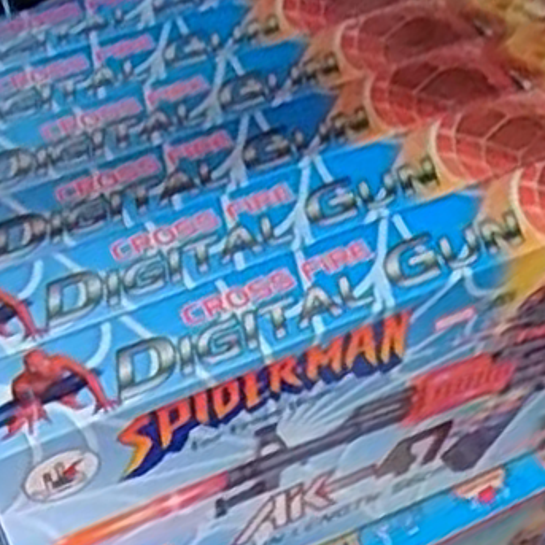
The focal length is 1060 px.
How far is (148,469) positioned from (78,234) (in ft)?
0.386

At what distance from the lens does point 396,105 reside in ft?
1.859

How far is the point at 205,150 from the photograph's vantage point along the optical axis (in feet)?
1.790

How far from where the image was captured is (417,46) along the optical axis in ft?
1.967

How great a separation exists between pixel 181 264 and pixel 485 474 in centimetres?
26.7

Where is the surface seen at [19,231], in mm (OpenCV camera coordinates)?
(-121, -20, 505)

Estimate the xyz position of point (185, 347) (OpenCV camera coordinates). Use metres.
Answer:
(-0.038, 0.032, 0.455)

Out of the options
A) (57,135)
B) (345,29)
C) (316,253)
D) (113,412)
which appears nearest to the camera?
(113,412)

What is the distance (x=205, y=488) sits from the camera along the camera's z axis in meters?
0.511

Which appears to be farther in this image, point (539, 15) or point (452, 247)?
point (539, 15)

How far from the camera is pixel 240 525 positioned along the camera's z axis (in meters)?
0.550

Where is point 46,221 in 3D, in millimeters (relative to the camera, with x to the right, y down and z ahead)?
(-109, -24, 511)

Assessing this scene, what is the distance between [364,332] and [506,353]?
0.113m

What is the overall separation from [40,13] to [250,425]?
0.293 m

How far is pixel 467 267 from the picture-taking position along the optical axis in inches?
19.09

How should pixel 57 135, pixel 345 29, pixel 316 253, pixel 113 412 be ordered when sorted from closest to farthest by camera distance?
pixel 113 412 < pixel 316 253 < pixel 57 135 < pixel 345 29

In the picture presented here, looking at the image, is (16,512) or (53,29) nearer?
(16,512)

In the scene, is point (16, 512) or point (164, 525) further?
point (164, 525)

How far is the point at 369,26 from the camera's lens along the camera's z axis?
616 mm

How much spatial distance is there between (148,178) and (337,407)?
0.483ft

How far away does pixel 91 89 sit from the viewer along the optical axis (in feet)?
1.913

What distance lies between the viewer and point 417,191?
0.523m

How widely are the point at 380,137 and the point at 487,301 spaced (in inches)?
4.11
